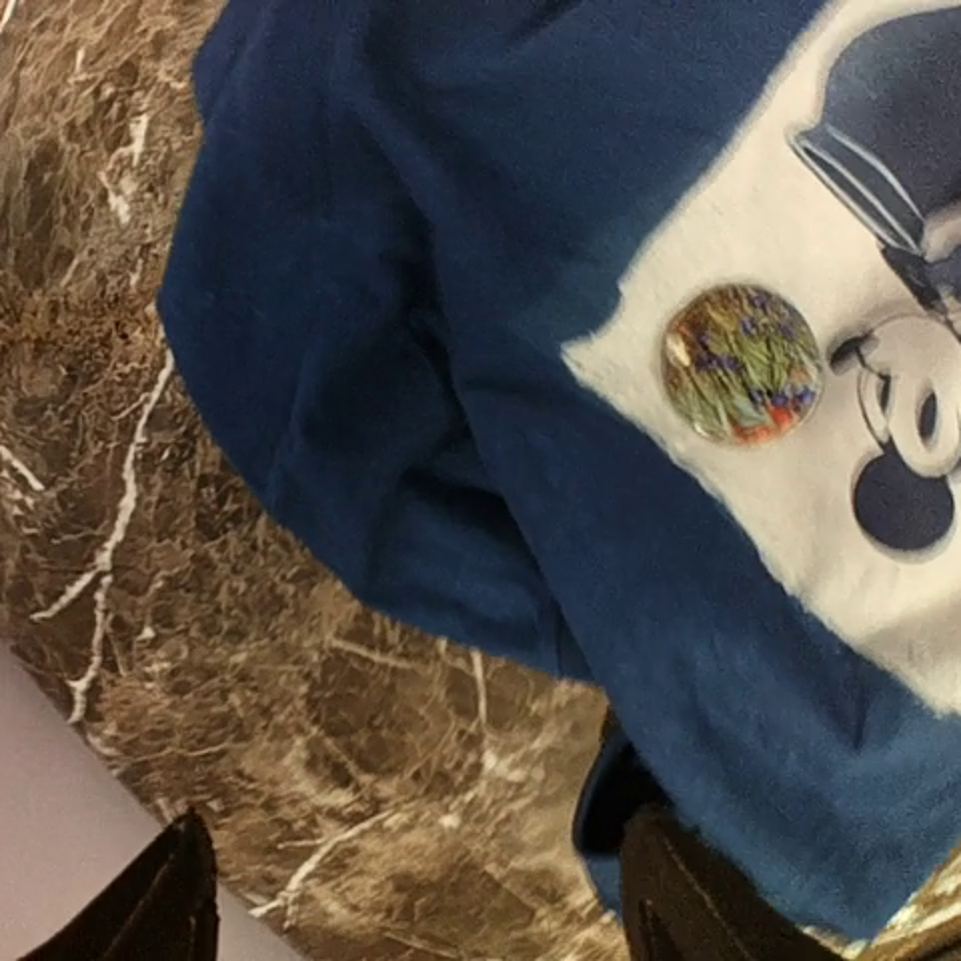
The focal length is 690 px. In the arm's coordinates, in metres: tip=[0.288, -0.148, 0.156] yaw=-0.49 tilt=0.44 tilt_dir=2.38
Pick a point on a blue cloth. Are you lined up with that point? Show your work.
Blue cloth: pixel (433, 181)
Going straight down, the gripper lands at: (570, 585)
Offset right in the picture ~ -0.035 m
Offset up in the picture ~ 0.102 m
Picture right, in the arm's axes = (cos(yaw), sin(yaw)) = (cos(-0.49), sin(-0.49)) = (0.882, -0.471)
Picture up, in the arm's axes = (-sin(yaw), cos(yaw)) = (0.471, 0.882)
Move = offset right * picture right + offset up * picture up = -0.035 * (0.882, -0.471) + 0.102 * (0.471, 0.882) = (0.017, 0.106) m
New position = tip + move = (0.288, -0.148) + (0.017, 0.106) = (0.305, -0.042) m
Length of the move = sqrt(0.017**2 + 0.106**2) = 0.107 m
Lined up (within 0.02 m)? 0.107 >= 0.02, so no
